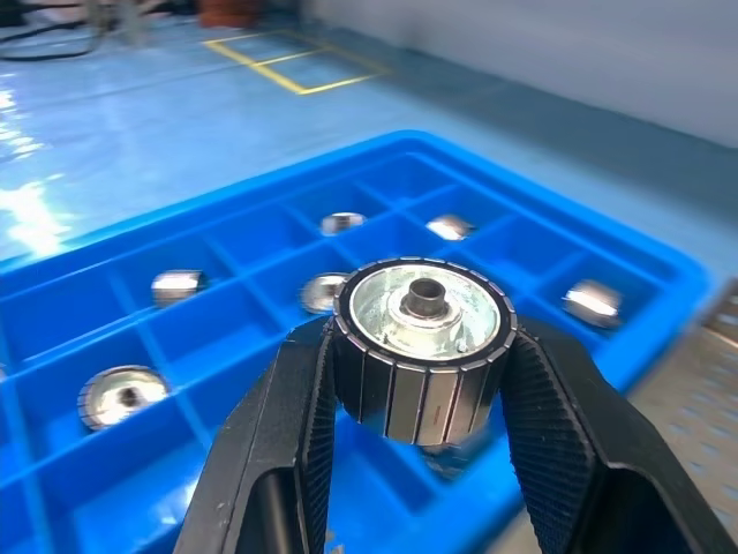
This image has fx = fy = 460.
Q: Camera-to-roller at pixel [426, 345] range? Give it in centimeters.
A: Its depth is about 8.1cm.
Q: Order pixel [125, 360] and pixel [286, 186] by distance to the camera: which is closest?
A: That's pixel [125, 360].
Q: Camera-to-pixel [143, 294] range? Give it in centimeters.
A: Estimated at 26.5cm.
